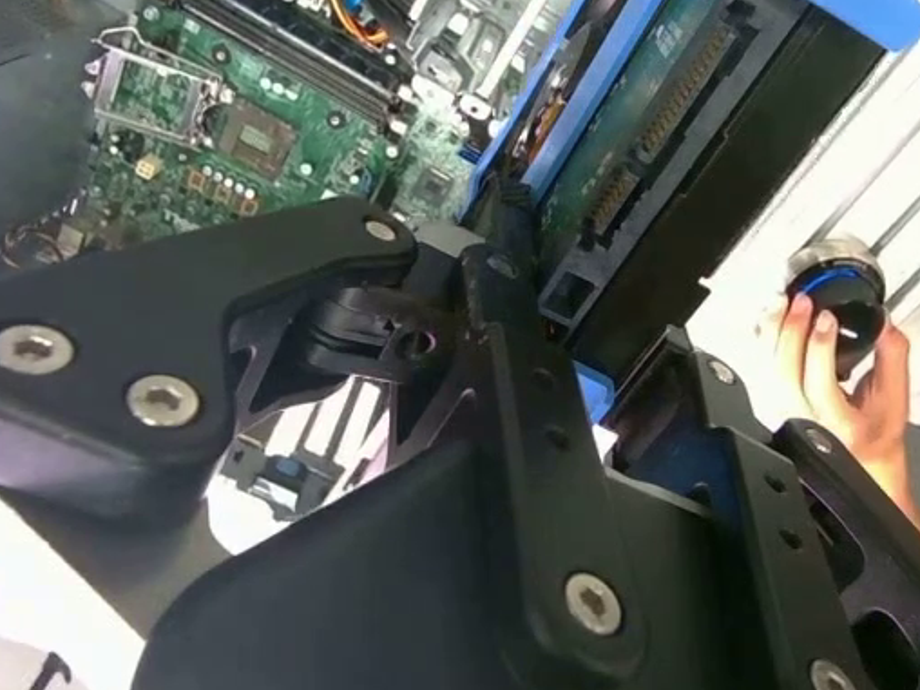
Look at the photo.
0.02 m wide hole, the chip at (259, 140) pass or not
No.
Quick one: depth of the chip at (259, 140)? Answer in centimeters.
44.8 cm.
